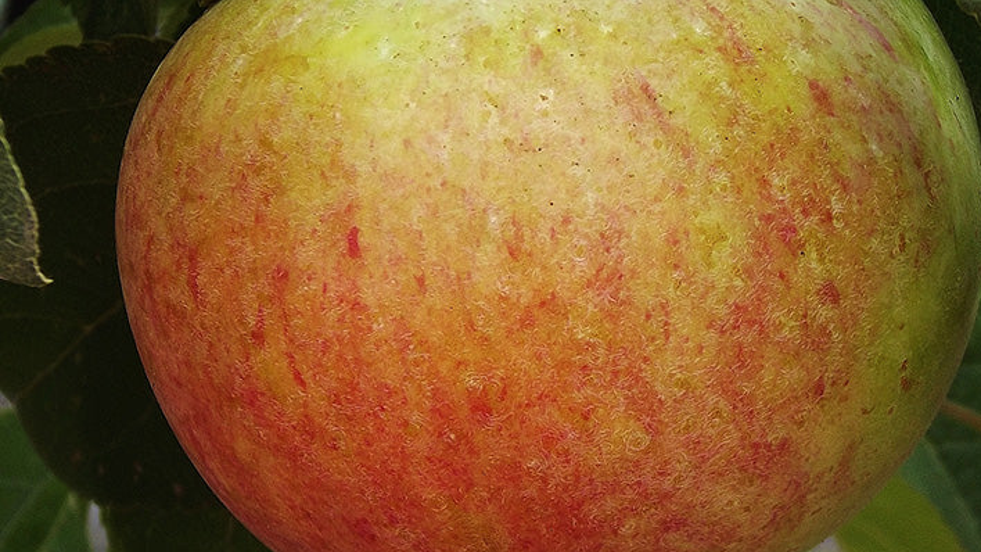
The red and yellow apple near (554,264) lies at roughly 182 mm from the camera.
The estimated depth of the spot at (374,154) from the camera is 185 mm.
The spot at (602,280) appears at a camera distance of 182 mm.
